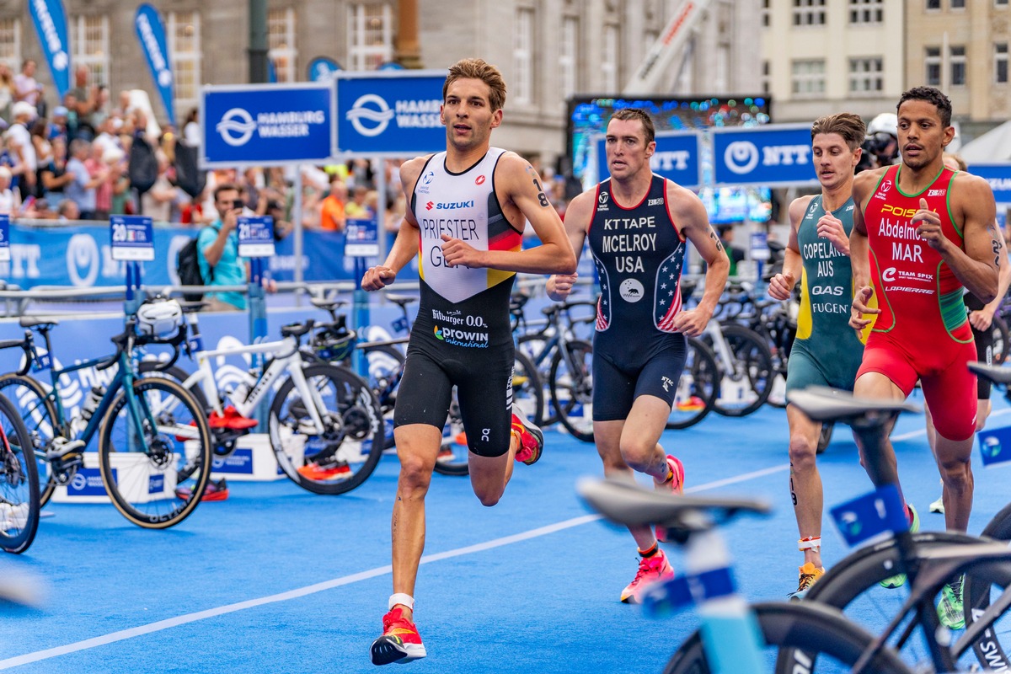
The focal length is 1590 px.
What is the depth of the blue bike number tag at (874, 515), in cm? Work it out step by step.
Endpoints: (837, 528), (902, 506)
True size ≈ 15.3 cm
Apparent size = sqrt((902 - 837)^2 + (528 - 506)^2) = 69 px
Distance from the camera = focal length * true size / apparent size = 1590 * 15.3 / 69 = 352.6 cm
